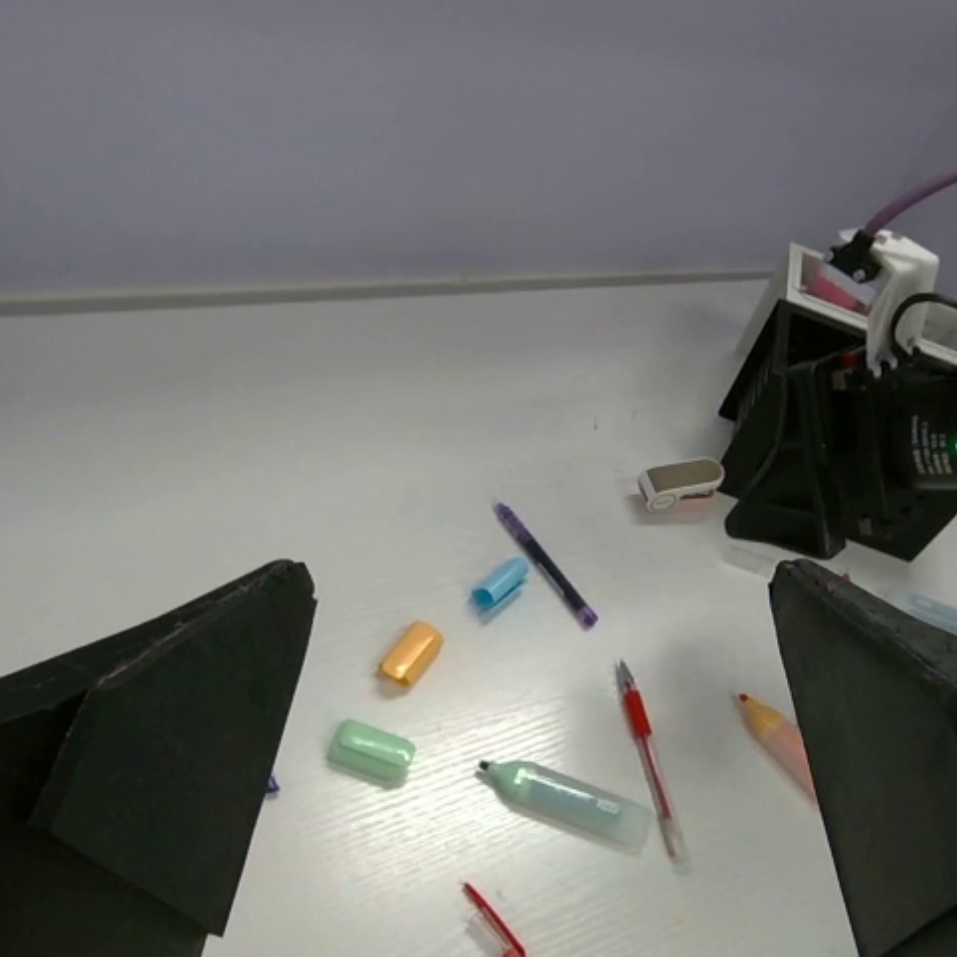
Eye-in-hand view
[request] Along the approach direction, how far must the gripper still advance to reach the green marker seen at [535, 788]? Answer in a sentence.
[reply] Looking down the gripper's axis, the fingertips are behind the green marker seen at [535, 788] by 62 mm.
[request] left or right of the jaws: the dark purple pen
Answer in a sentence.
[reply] Relative to the gripper, the dark purple pen is on the right.
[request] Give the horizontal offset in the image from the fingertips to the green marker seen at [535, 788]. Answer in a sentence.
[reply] The side-to-side move that centers the gripper on the green marker seen at [535, 788] is 13 mm left.
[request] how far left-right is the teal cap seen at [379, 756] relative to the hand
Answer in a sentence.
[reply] Measured sideways from the fingers, the position of the teal cap seen at [379, 756] is 96 mm left.
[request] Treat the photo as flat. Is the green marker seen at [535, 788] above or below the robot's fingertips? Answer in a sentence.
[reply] In the photo, the green marker seen at [535, 788] is below the robot's fingertips.
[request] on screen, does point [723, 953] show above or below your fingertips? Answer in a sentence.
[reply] In the photo, point [723, 953] is below the fingertips.
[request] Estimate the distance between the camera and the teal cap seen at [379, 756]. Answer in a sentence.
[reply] The picture puts the teal cap seen at [379, 756] at a depth of 419 mm.
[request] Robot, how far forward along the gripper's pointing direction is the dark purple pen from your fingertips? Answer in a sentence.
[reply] Along the tool axis, the dark purple pen sits beyond the tool tip by 185 mm.
